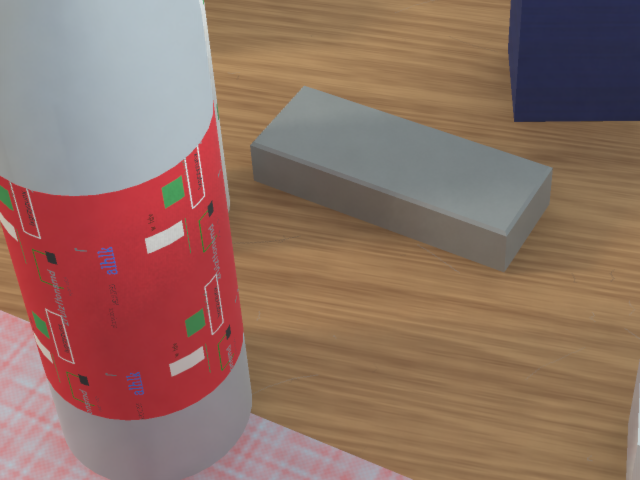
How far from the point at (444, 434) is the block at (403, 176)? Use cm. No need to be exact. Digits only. 12
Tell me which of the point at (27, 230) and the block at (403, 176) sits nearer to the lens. point at (27, 230)
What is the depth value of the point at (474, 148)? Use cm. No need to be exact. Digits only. 61
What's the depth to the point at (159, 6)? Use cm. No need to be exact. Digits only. 40
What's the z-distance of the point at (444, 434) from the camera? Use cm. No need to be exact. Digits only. 53
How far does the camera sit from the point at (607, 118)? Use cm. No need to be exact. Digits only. 66
